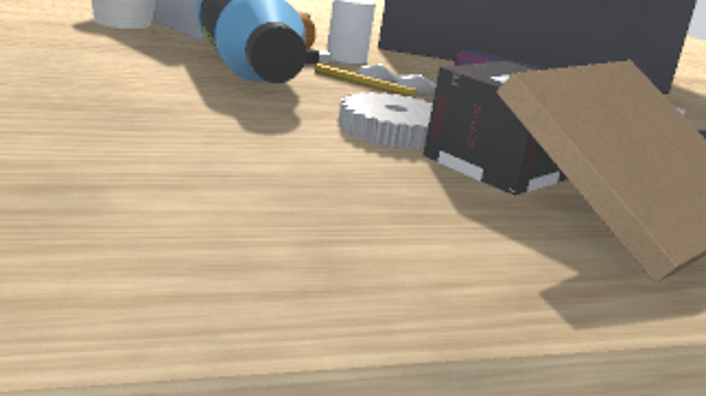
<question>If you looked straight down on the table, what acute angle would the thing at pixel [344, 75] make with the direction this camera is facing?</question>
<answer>66 degrees</answer>
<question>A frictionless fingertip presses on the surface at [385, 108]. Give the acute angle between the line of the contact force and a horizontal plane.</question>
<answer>89 degrees</answer>
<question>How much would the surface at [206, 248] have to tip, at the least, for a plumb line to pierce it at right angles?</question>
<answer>0 degrees</answer>
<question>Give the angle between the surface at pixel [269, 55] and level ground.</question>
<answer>90 degrees</answer>
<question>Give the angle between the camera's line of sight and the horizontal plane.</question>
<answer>22 degrees</answer>
